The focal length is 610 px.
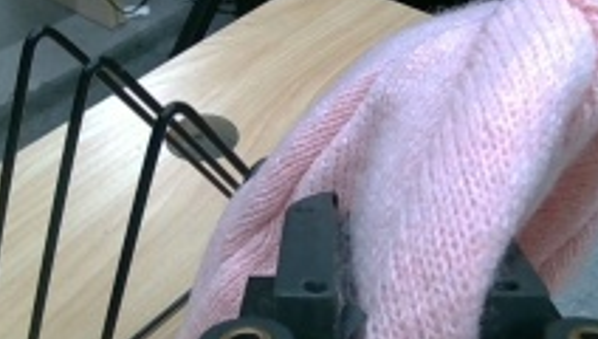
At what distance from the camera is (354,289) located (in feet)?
0.283

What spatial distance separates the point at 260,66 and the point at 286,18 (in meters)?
0.075

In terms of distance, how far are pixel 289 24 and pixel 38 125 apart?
3.219 ft

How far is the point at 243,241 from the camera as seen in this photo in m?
0.146

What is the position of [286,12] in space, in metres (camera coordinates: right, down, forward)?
(-0.010, -0.137, 0.549)

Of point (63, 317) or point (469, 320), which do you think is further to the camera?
point (63, 317)

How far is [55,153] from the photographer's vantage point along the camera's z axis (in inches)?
16.14

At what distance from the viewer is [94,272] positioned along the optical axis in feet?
1.114

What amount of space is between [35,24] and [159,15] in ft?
1.023

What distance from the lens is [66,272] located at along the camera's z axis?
34.0 cm

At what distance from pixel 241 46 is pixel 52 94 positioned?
1046 millimetres

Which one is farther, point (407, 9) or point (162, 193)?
point (407, 9)

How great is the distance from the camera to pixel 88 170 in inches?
15.69

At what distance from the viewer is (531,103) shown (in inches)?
3.36

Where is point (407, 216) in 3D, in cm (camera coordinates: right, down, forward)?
(1.5, 0.6, 8.4)

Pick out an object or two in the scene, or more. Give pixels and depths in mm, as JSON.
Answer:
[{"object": "pink knit cloth", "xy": [458, 168], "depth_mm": 84}]

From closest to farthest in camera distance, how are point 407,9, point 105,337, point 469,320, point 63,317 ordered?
point 469,320
point 105,337
point 63,317
point 407,9

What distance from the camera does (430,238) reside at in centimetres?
8.0
